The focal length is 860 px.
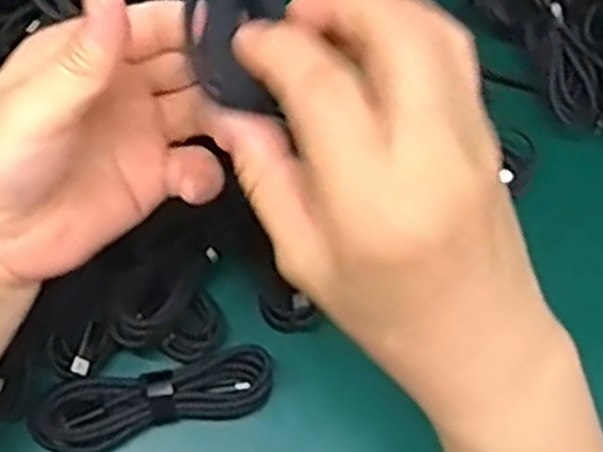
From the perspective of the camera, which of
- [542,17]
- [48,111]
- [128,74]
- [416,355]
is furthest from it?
[542,17]

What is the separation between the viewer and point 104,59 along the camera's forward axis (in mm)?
273

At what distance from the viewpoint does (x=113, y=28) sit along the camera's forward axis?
0.269m

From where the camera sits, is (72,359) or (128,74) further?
(72,359)

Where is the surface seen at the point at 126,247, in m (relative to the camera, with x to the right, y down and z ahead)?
(-0.086, 0.011, 0.418)

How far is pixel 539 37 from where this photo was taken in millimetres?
474

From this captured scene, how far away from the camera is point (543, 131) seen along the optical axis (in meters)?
0.486

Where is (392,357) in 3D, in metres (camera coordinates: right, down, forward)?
(0.027, 0.039, 0.253)

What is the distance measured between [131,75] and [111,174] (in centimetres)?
3.8

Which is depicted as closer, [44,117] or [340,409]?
[44,117]

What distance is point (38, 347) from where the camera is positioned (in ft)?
1.349

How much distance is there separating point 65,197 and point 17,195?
23 mm

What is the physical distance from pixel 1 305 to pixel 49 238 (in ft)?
0.112

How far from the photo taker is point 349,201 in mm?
223

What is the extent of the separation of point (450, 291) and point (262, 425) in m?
0.222

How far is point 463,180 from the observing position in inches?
8.79

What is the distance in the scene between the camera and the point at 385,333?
24.6cm

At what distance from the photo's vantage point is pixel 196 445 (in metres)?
0.423

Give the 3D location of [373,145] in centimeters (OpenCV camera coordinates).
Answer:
(1.9, -2.1, 22.1)

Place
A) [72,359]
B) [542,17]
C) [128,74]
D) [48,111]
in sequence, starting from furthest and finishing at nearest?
[542,17], [72,359], [128,74], [48,111]

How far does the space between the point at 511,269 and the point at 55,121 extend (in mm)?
152

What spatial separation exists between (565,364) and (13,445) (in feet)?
0.910

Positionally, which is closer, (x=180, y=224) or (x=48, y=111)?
(x=48, y=111)
